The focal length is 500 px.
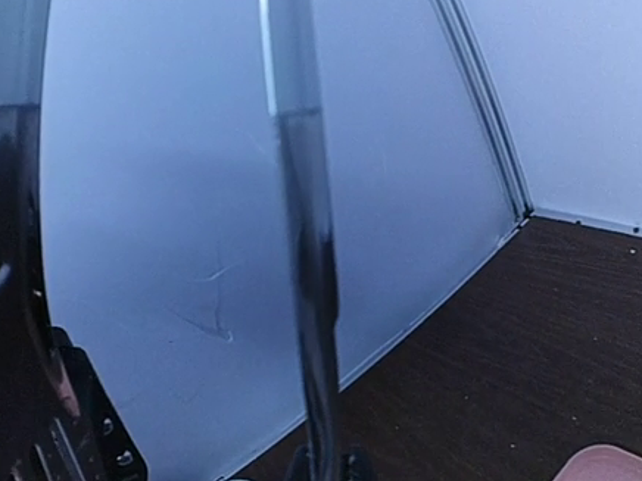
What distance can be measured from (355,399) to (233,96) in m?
0.401

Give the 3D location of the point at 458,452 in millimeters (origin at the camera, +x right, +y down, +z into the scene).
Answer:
(142, 224, 480)

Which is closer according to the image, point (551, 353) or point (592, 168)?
point (551, 353)

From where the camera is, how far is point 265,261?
0.618 m

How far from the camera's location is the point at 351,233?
667 mm

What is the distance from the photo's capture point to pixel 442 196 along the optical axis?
2.398 ft

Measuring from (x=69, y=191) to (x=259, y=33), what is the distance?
28.6cm

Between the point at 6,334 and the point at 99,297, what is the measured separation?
1.684 ft

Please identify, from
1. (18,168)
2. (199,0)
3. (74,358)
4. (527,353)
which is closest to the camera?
(18,168)

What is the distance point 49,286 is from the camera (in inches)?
19.70

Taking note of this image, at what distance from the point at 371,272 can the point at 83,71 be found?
45.4 centimetres

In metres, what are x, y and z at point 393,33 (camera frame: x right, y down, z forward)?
(0.101, -0.284, 0.641)

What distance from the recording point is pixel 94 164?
19.68 inches

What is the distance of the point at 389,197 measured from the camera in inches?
27.00

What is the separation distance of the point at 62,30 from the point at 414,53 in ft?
1.522

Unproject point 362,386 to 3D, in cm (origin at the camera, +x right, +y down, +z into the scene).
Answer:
(5.4, 18.9, 62.9)

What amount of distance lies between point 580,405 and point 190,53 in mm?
567

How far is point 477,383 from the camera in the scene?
54.6 centimetres

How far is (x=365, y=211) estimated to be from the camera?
2.205ft

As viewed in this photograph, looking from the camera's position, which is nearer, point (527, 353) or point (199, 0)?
point (199, 0)

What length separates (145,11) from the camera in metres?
0.485

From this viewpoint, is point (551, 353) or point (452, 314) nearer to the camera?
point (551, 353)

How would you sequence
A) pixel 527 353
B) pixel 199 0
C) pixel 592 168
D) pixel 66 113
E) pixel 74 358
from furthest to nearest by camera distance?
pixel 592 168
pixel 527 353
pixel 199 0
pixel 66 113
pixel 74 358
